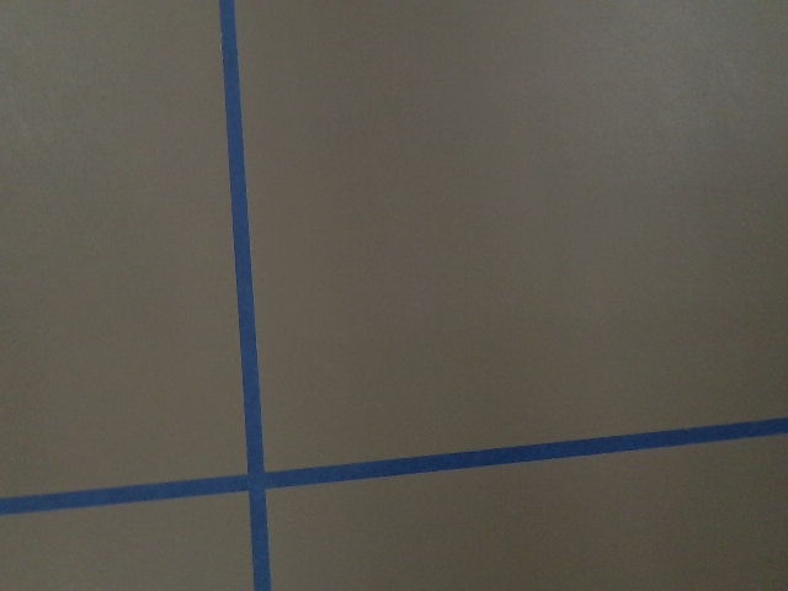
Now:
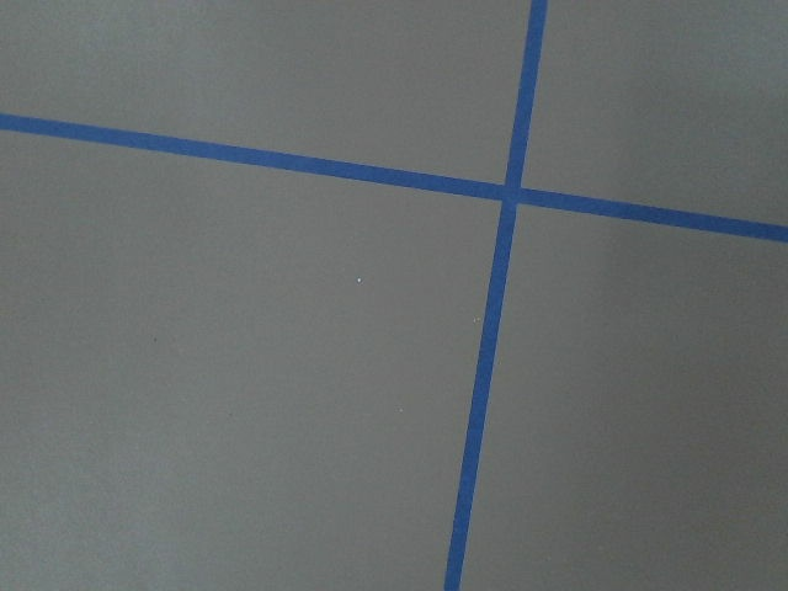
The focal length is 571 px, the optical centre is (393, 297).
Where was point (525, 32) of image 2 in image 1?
[235, 319]
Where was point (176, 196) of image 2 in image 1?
out of view
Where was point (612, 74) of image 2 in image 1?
[329, 339]
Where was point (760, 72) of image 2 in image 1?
[469, 302]
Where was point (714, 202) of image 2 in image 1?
[458, 438]
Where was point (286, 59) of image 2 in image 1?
[2, 400]
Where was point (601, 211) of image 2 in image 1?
[350, 475]
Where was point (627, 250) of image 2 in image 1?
[385, 508]
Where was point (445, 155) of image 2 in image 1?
[181, 458]
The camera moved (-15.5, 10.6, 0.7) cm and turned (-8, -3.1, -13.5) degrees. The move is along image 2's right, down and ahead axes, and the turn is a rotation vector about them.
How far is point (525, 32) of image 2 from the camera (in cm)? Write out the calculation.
Same point in image 1: (235, 319)
Lens distortion: small
Without the rotation = (235, 319) rotated by (8, 3.1, 13.5) degrees = (275, 206)
Shift in x = 275 − 525 = -250 px
Pixels from centre = 275 − 393 = -118 px
Depth = (focal length × move right − pixels from centre × move ahead) / shift = (571 × (-15.5) − (-118) × 0.7) / (-250) = (-8850.5 − (-82.6)) / (-250) = -8767.9 / (-250) = 35.1 cm
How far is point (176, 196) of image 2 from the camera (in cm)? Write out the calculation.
Same point in image 1: out of view, so can't triangulate
Depth by eye ≈ 35.7 cm
